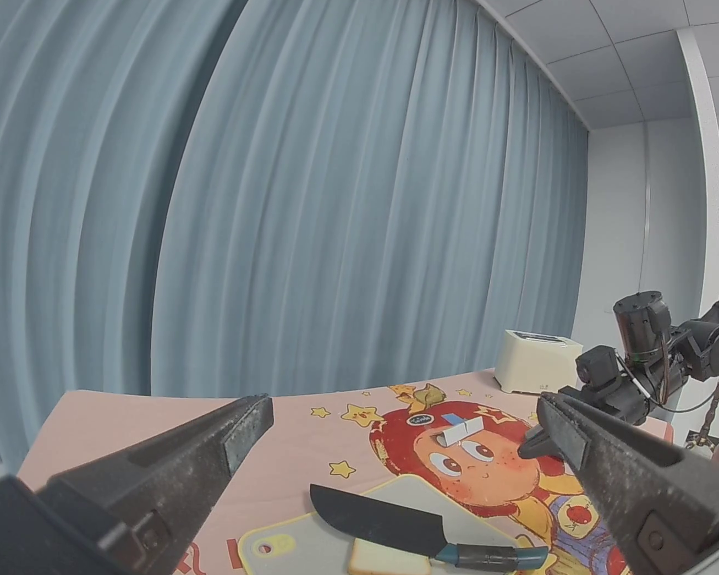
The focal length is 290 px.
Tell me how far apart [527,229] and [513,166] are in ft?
1.407

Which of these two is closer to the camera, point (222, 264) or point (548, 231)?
point (222, 264)

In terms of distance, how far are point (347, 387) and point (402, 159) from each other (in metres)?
1.005

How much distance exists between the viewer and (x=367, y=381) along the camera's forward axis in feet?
4.081

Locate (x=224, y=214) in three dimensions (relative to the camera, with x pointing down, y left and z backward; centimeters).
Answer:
(-22.6, 43.9, -87.4)

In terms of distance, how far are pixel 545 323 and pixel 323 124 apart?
2.103 m

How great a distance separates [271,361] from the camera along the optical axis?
102.5cm

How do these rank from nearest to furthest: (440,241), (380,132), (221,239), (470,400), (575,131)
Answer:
(470,400), (221,239), (380,132), (440,241), (575,131)

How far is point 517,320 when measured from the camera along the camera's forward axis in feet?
5.762

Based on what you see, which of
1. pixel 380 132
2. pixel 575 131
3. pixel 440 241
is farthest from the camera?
pixel 575 131

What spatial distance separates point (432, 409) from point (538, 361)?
332 mm

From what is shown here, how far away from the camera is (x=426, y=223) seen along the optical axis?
49.47 inches

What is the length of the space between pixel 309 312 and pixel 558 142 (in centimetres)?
227.9

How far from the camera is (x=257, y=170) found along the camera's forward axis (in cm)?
91.3

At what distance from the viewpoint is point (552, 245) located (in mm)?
1885

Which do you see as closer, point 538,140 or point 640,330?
point 640,330

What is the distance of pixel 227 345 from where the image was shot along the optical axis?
3.081 feet

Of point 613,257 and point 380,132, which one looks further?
point 613,257

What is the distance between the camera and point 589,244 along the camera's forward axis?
2190 mm

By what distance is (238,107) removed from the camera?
0.848 metres

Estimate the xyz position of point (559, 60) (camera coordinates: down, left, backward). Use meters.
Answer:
(-1.697, -1.471, -1.438)

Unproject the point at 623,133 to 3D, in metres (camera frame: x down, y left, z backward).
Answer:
(-1.445, -2.505, -1.815)

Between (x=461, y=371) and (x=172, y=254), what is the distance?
4.845 ft
